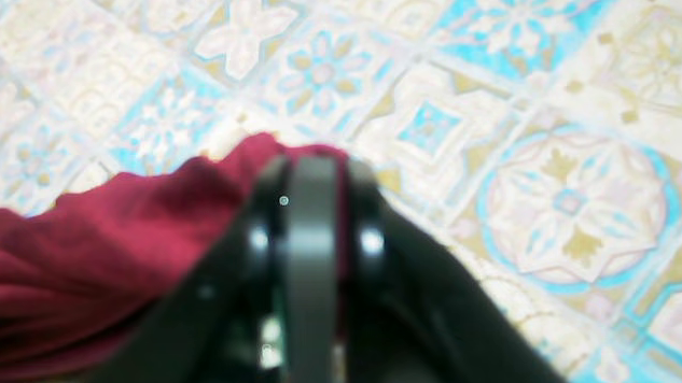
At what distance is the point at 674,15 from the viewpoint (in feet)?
1.034

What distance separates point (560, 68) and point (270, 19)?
0.697ft

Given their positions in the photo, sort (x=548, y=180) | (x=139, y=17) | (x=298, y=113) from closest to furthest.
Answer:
(x=548, y=180)
(x=298, y=113)
(x=139, y=17)

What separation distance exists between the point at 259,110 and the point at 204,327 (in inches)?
12.92

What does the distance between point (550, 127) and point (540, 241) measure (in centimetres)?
6.5

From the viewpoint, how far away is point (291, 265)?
0.300 feet

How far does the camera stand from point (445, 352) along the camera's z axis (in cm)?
7.1

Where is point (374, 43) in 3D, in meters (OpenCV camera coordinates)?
(0.021, -0.094, 0.386)

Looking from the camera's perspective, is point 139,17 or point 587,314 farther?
point 139,17

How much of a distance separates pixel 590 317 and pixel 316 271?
0.199 meters

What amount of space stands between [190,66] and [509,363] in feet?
1.364

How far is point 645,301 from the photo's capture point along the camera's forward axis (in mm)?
247

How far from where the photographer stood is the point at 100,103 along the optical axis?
0.466 meters

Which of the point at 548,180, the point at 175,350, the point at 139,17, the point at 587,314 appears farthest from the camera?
the point at 139,17

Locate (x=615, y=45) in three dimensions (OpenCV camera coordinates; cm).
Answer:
(14.3, -7.5, 31.8)

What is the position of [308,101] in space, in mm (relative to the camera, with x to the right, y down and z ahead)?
(-21, -57, 382)

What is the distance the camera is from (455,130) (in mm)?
328

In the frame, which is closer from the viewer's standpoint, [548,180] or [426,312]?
[426,312]

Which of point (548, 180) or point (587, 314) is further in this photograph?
point (548, 180)

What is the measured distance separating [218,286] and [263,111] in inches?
12.53

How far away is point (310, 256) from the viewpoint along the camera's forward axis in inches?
3.61

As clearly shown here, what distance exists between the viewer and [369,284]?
9.1 centimetres

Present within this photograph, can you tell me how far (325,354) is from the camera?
0.094m
